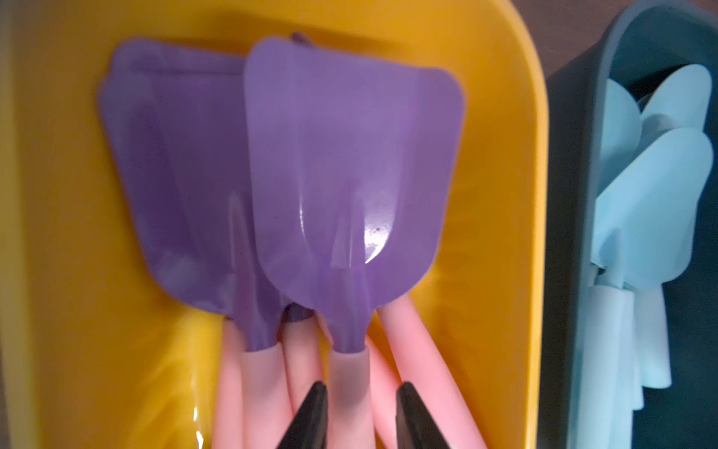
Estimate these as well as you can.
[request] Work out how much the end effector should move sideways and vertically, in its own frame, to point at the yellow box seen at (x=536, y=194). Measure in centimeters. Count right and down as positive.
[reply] (+7.0, -5.6)
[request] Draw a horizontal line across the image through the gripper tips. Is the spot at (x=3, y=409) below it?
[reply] yes
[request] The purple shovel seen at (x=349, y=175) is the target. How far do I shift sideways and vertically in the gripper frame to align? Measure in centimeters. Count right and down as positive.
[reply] (-0.3, -6.4)
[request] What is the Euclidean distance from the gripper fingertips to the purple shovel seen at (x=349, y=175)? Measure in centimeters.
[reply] 7.0
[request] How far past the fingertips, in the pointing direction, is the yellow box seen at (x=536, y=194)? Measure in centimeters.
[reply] 3.3
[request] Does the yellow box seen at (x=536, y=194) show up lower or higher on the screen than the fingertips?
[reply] higher
